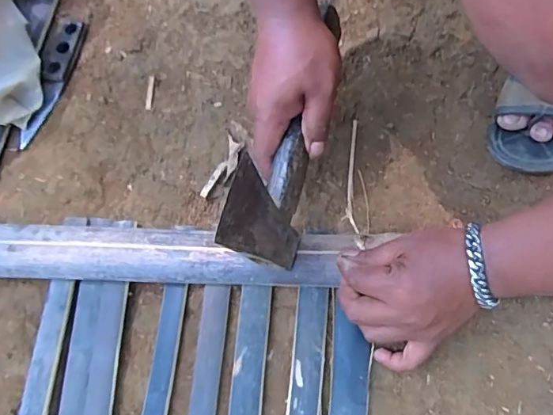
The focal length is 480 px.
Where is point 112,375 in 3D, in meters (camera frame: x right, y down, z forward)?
(-0.141, 0.152, 0.459)

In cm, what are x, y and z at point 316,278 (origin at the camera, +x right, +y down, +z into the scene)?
(3.8, 6.5, 43.6)

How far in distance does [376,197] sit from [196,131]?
0.200 metres

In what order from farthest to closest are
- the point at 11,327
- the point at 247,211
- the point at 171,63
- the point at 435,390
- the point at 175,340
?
the point at 171,63 > the point at 11,327 > the point at 175,340 > the point at 435,390 > the point at 247,211

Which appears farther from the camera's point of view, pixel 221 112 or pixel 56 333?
pixel 221 112

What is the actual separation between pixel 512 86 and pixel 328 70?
19.0cm

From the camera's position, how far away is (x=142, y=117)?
0.558m

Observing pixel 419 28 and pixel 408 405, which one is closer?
pixel 408 405

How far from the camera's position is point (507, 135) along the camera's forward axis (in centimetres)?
45.0

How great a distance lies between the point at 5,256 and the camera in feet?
1.631

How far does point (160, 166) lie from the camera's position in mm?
533

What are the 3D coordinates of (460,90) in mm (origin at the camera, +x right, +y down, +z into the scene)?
(198, -125, 496)

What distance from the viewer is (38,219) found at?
21.33 inches

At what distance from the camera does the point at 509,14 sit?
0.161 m

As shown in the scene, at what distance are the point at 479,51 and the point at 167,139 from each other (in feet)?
1.132

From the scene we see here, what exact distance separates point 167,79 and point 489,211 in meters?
0.370

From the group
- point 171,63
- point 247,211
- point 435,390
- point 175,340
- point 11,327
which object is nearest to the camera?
point 247,211

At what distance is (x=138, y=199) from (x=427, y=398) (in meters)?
0.344

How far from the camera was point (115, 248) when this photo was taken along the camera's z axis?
18.74 inches

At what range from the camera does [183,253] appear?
1.520 feet

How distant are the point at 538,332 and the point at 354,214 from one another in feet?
0.677

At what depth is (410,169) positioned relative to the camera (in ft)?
1.583

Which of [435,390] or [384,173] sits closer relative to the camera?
[435,390]
